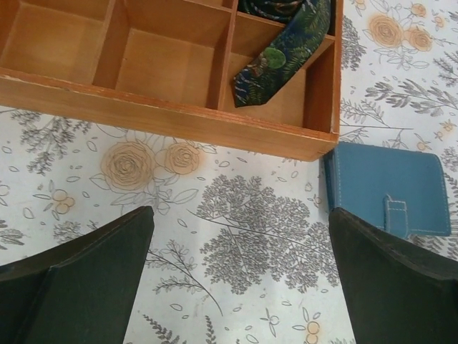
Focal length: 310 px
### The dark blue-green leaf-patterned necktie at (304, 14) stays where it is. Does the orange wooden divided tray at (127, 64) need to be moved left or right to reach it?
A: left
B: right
B

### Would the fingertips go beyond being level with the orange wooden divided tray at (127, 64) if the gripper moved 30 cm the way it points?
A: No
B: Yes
B

